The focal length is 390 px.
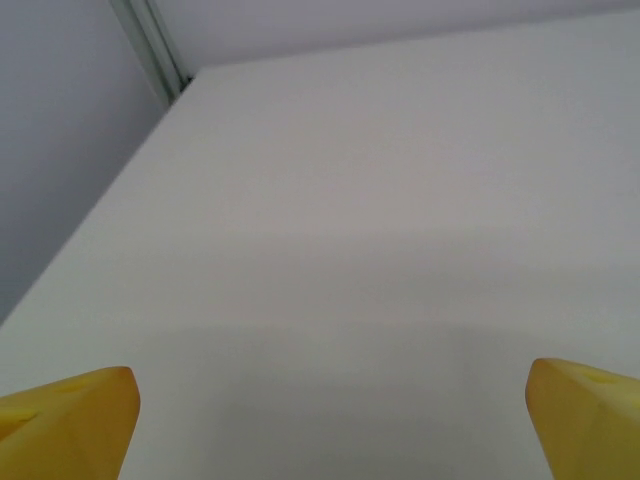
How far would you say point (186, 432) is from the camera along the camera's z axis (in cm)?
16.9

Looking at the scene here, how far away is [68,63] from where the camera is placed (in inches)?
14.15

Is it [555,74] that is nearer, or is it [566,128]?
[566,128]

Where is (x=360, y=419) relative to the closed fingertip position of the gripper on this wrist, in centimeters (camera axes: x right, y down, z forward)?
(1.6, 4.0, 6.9)

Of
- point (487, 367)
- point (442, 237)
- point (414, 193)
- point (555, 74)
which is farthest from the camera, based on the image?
point (555, 74)

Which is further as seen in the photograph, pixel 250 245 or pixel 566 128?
pixel 566 128

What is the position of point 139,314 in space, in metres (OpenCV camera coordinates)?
(-0.100, 0.042, 0.219)

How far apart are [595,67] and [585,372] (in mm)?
366

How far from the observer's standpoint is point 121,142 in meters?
0.426

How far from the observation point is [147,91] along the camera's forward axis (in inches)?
18.40

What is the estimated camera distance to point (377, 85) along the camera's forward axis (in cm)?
37.4

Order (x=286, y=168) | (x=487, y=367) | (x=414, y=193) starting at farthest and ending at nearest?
(x=286, y=168)
(x=414, y=193)
(x=487, y=367)

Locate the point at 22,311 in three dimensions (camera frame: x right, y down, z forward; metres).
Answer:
(-0.178, 0.043, 0.235)

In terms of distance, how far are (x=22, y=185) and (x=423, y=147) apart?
31.9cm

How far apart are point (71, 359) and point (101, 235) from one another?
0.324 ft

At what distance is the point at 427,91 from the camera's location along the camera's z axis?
351mm

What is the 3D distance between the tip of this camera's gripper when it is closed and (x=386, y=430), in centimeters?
8.2

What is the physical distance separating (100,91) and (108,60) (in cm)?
3.9

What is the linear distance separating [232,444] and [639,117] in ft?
1.118

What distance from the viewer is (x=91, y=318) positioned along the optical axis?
0.731ft

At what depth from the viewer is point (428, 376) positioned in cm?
17.1

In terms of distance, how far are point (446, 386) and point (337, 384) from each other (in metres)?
0.047

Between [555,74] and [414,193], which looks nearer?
[414,193]

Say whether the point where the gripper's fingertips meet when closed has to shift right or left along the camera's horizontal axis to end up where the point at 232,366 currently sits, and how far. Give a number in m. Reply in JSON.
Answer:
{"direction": "left", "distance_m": 0.043}

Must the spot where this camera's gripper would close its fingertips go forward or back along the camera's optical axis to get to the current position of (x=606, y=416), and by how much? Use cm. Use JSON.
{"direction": "back", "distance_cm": 2.5}

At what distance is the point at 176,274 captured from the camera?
0.779ft

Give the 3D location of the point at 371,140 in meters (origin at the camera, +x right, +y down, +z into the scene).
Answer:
(0.043, -0.079, 0.310)
